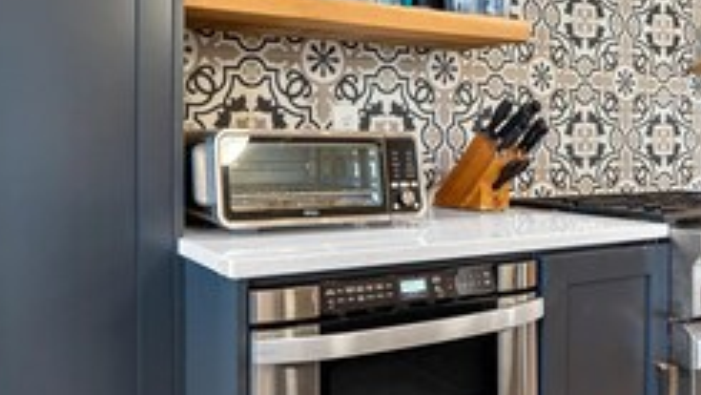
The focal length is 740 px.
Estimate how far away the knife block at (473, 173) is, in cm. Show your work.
Edge pixels: (432, 197), (509, 197)
True size ≈ 22.3 cm
Size in pixels = 509 - 432 = 77 px
Depth = focal length × true size / size in pixels = 740 × 22.3 / 77 = 214.3 cm
